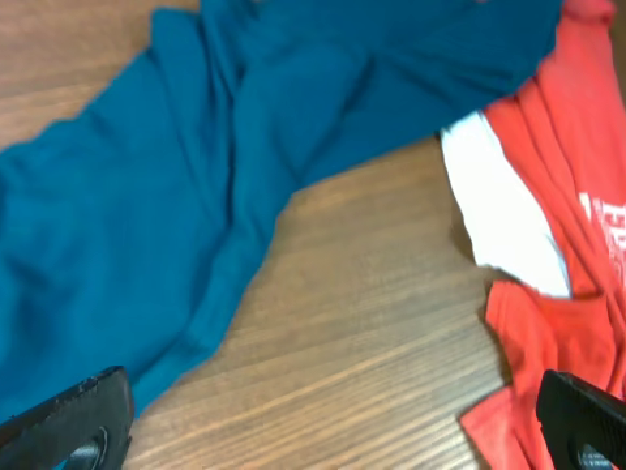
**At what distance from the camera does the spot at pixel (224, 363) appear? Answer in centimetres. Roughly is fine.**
30 cm

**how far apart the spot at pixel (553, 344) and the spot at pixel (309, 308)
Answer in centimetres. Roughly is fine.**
19 cm

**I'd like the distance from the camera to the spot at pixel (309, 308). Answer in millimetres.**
313 mm

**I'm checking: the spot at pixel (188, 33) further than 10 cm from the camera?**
yes

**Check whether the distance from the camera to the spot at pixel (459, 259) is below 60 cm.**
yes

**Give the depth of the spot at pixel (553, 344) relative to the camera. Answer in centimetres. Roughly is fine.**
32 cm

